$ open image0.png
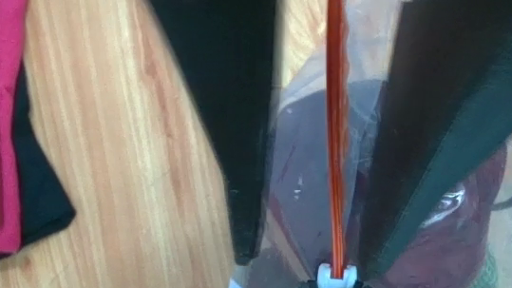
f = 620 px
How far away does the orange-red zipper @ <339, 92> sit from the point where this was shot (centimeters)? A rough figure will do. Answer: 15 centimeters
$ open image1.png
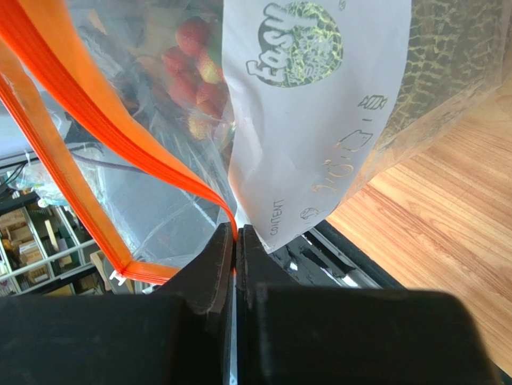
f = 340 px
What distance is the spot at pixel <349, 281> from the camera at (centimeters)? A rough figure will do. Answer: 37 centimeters
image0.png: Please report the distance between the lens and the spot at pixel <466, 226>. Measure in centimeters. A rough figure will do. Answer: 16 centimeters
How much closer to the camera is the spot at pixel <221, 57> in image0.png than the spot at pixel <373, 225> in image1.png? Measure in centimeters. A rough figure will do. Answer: 23 centimeters
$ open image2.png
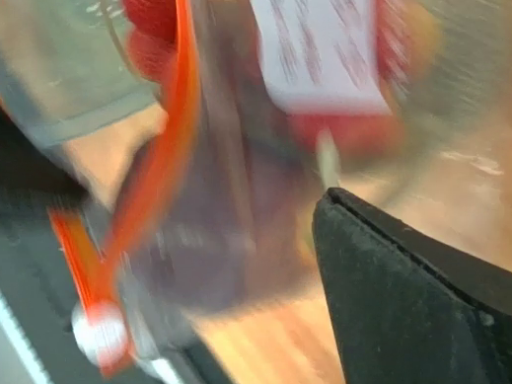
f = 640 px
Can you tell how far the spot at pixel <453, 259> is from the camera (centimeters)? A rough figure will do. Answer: 11 centimeters
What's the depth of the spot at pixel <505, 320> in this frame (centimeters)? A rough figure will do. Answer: 8 centimeters
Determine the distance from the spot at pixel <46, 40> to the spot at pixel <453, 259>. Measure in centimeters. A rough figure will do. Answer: 47 centimeters
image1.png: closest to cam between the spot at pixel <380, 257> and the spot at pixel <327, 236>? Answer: the spot at pixel <380, 257>
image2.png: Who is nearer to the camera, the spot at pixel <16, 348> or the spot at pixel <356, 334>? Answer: the spot at pixel <356, 334>
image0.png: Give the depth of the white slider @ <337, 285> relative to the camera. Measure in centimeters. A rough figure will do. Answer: 14 centimeters
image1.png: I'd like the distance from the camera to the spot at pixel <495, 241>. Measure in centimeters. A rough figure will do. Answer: 25 centimeters
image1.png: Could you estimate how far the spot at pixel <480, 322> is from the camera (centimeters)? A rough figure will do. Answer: 28 centimeters
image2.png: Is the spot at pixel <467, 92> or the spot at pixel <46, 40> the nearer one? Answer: the spot at pixel <467, 92>
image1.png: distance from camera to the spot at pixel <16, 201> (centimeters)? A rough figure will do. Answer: 137 centimeters
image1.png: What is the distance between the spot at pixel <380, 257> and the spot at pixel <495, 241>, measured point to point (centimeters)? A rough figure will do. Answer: 10 centimeters
